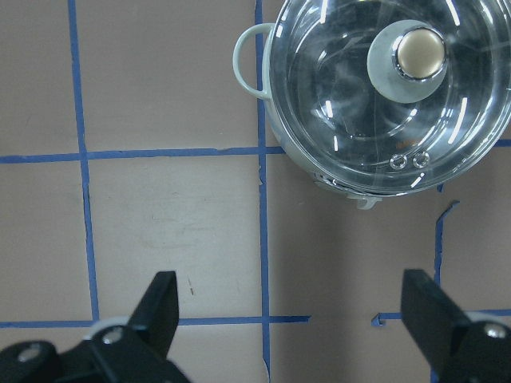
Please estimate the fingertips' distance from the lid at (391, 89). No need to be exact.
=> ~22 centimeters
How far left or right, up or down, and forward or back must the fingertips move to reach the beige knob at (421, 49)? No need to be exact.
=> Right 11 centimeters, then up 12 centimeters, then forward 16 centimeters
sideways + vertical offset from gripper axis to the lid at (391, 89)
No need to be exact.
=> Right 9 centimeters, then up 9 centimeters
